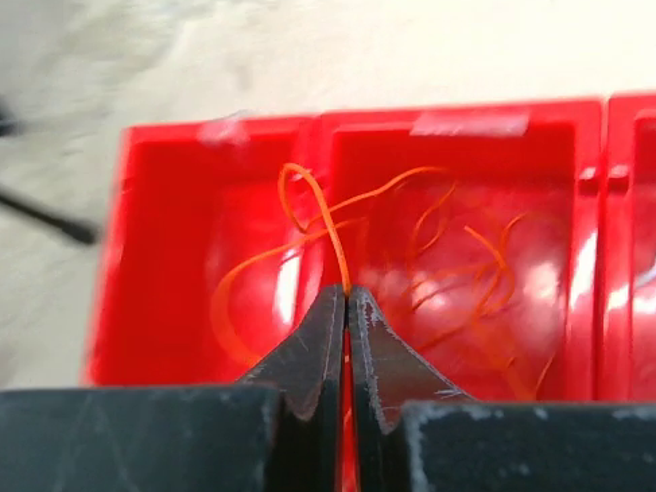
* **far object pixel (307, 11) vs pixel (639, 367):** pixel (307, 11)
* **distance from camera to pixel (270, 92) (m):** 0.357
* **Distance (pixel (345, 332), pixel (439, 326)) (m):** 0.181
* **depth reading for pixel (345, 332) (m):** 0.110
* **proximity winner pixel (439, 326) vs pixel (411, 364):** pixel (411, 364)
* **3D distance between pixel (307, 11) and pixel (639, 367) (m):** 0.291
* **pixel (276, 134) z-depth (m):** 0.253
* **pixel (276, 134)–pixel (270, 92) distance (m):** 0.117
